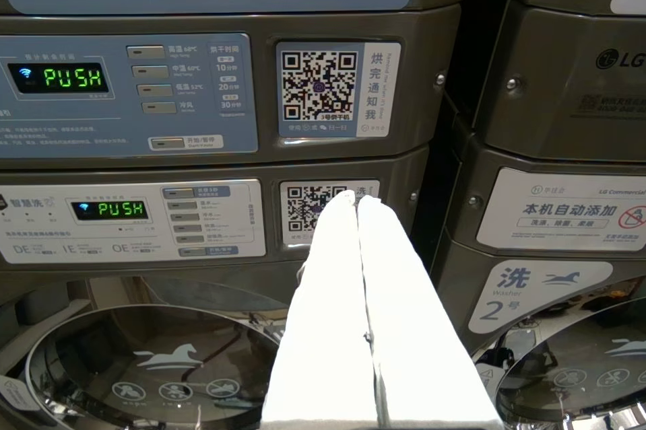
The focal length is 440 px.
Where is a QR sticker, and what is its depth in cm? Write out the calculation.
Location: (319, 71)
Opposite edges: (281, 85), (356, 85)
Size in the image = 356 - 281 = 75 px
Real size: about 6.2 cm
Depth = focal length * real size / size in the image = 440 * 6.2 / 75 = 36.4 cm
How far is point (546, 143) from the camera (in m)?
0.42
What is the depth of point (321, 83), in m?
0.37
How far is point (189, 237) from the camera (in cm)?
46.4
